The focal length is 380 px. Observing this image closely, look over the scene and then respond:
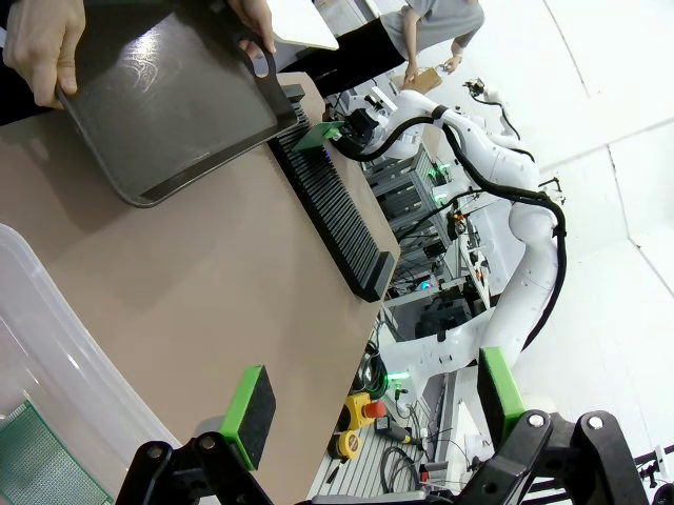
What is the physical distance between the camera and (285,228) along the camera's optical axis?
663 millimetres

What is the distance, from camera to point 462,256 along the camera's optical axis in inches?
103.87

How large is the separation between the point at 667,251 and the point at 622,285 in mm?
761

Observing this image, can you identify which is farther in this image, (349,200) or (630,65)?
(630,65)

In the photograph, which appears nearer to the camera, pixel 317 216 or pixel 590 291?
pixel 317 216

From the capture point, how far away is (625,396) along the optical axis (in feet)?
7.472

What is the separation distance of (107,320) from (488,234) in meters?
2.617

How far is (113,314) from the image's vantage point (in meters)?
0.340

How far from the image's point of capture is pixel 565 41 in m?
3.036

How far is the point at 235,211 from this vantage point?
0.562 m

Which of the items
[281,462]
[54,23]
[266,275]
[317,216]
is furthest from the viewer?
[317,216]

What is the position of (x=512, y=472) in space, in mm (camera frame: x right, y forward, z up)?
(38, 67, -46)

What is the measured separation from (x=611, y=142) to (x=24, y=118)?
4.735 metres

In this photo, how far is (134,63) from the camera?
37.9 centimetres

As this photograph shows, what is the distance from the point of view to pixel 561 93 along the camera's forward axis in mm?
3330

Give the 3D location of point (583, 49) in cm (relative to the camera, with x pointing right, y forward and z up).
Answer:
(260.7, 299.5, 219.8)

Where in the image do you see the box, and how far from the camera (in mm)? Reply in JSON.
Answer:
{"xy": [47, 316], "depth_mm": 215}

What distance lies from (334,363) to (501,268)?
2.210 m
